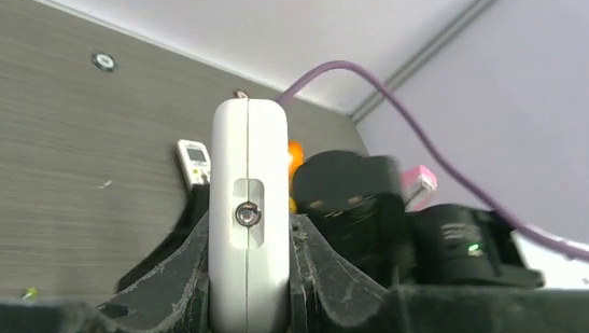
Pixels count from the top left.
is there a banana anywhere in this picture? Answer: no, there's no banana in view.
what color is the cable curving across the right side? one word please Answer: purple
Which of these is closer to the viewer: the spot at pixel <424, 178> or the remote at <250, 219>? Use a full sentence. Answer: In the depth comparison of the spot at pixel <424, 178> and the remote at <250, 219>, the closer one is the remote at <250, 219>.
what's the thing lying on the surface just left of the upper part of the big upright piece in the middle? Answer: it's a small white handheld device with a little grey screen, like a remote.
